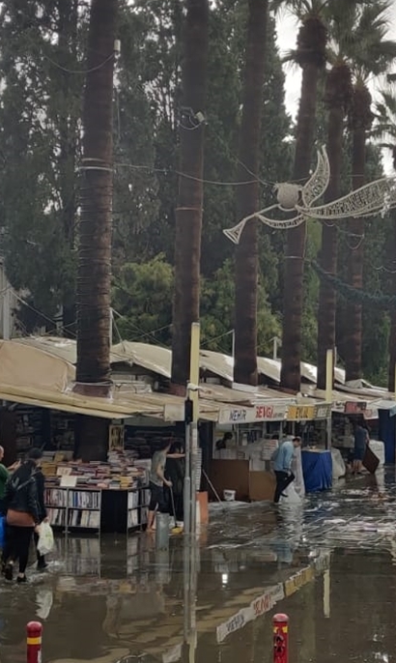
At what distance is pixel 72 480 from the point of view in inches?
710

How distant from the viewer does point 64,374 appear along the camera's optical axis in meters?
20.0

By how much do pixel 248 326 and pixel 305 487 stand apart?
477 cm

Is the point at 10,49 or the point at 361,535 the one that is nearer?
the point at 361,535

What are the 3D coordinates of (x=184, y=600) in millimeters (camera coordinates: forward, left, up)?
(12155, 168, -3408)

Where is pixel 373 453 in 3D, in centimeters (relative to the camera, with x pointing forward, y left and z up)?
(3248, -589, -410)

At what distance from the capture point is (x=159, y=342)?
39092 mm

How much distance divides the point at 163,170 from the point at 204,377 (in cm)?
1702

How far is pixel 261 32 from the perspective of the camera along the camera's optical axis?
27965 millimetres

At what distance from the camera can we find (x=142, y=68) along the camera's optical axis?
43469 mm

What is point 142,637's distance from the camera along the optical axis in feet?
33.6

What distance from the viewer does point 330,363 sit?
1119 inches

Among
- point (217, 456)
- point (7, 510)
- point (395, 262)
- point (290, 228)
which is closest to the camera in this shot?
point (7, 510)

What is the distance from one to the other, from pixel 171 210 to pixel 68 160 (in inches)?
269

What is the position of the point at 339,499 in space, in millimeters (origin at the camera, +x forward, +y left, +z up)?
(25183, -3699, -4374)

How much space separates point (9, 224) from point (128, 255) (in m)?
7.07

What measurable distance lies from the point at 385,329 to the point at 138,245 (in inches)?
792

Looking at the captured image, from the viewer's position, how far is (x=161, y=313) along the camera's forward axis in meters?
39.0

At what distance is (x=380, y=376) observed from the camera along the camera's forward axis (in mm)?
56724

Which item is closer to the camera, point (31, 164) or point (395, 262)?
point (31, 164)

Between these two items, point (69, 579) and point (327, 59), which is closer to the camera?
point (69, 579)

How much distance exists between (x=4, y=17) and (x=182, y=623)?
32154 mm

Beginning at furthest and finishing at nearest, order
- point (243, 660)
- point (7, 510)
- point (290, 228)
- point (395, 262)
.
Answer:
point (395, 262), point (290, 228), point (7, 510), point (243, 660)
